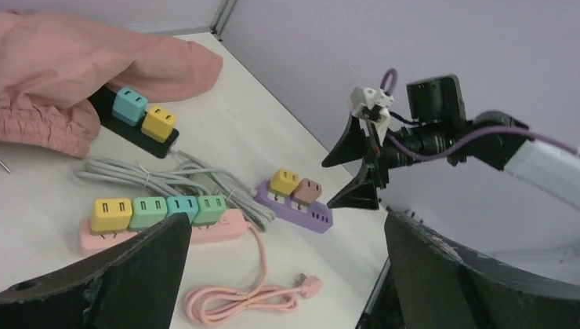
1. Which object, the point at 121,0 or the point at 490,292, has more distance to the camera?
point at 121,0
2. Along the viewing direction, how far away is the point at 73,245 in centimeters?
41.0
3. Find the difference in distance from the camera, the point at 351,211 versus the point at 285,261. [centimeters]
18.4
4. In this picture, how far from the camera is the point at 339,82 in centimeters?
85.3
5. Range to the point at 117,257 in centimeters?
9.2
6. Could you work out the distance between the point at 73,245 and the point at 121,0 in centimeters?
47.7
